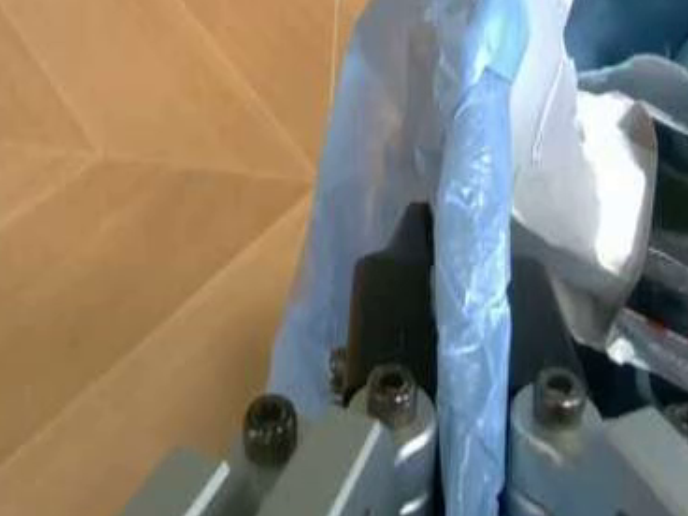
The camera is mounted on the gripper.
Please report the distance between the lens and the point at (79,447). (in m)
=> 0.471 meters
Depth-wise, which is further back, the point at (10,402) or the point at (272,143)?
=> the point at (272,143)
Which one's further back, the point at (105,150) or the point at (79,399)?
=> the point at (105,150)
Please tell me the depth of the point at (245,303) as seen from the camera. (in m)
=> 0.530 meters
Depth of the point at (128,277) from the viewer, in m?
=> 0.530 meters
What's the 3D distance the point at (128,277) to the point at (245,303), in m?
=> 0.100 meters
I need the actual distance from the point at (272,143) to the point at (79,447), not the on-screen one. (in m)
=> 0.265 meters
